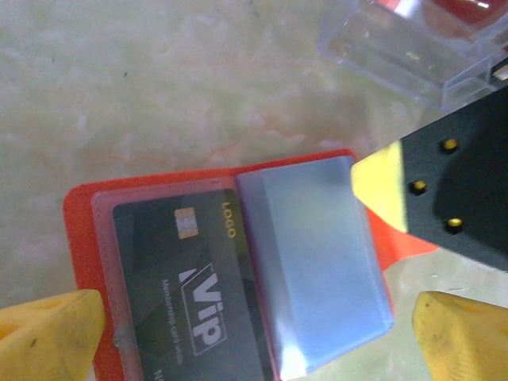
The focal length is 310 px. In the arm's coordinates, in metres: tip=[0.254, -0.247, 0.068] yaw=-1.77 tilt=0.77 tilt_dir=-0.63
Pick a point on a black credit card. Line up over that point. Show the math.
Black credit card: at (189, 275)
Spot straight below the gripper: (227, 277)
Offset right in the image ≈ -0.015 m
Offset up in the image ≈ 0.001 m
Image right, in the arm's axes = (cos(yaw), sin(yaw)) = (cos(-1.77), sin(-1.77)) = (-0.198, -0.980)
Image up, in the arm's axes = (-sin(yaw), cos(yaw)) = (0.980, -0.198)
Move = offset right × image right + offset up × image up = -0.015 × (-0.198, -0.980) + 0.001 × (0.980, -0.198) = (0.004, 0.015) m
Goal = tip + move = (0.254, -0.247) + (0.004, 0.015) = (0.258, -0.232) m
Length of the move = √(0.004² + 0.015²) = 0.016 m
Lined up to begin with (within 0.02 m)? 0.016 < 0.02, so yes
